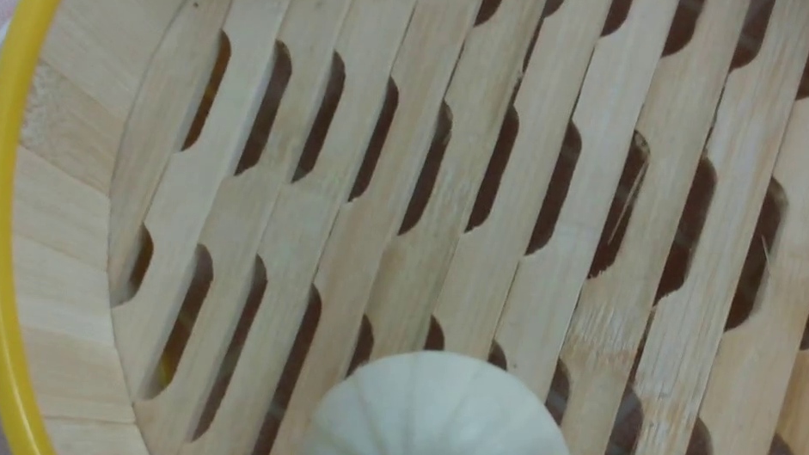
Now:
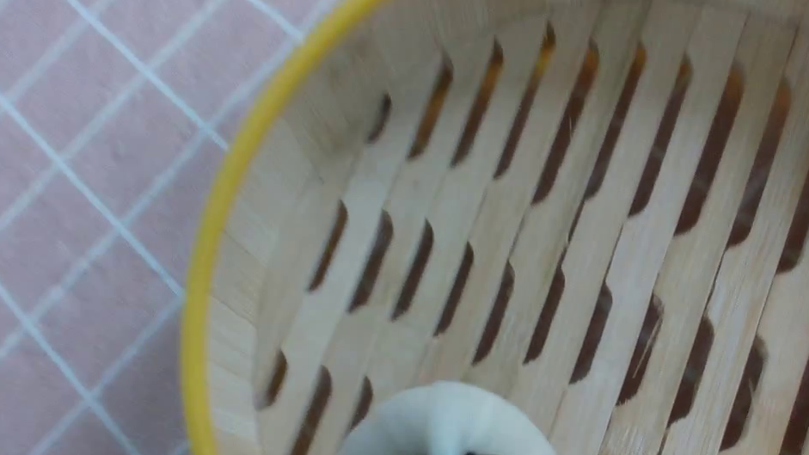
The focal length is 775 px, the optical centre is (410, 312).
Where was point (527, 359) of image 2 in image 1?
[470, 225]
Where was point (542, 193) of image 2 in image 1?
[489, 9]
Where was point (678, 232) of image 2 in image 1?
[667, 52]
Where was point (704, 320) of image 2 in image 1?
[703, 161]
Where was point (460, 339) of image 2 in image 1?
[382, 203]
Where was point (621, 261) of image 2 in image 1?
[592, 93]
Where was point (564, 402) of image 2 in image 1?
[519, 277]
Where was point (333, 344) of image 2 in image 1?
[214, 216]
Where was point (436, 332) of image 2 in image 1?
[350, 195]
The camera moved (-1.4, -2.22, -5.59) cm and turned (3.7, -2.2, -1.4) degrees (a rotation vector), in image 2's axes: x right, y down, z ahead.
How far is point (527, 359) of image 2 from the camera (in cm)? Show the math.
In image 1: (470, 225)
Lens distortion: small
Without the rotation = (470, 225) rotated by (-3.7, 2.2, 1.4) degrees = (501, 277)
Shift in y = 277 - 359 = -82 px
Pixels from centre = 277 - 312 = -35 px
Depth = (focal length × move down - pixels from centre × move ahead) / shift = (775 × (-2.22) - (-35) × (-5.59)) / (-82) = (-1720.5 - 195.65) / (-82) = -1916.15 / (-82) = 23.4 cm
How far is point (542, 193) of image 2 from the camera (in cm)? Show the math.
In image 1: (489, 9)
Lens distortion: small
Without the rotation = (489, 9) rotated by (-3.7, 2.2, 1.4) degrees = (524, 66)
Shift in y = 66 - 193 = -127 px
Pixels from centre = 66 - 312 = -246 px
Depth = (focal length × move down - pixels from centre × move ahead) / shift = (775 × (-2.22) - (-246) × (-5.59)) / (-127) = (-1720.5 - 1375.14) / (-127) = -3095.64 / (-127) = 24.4 cm
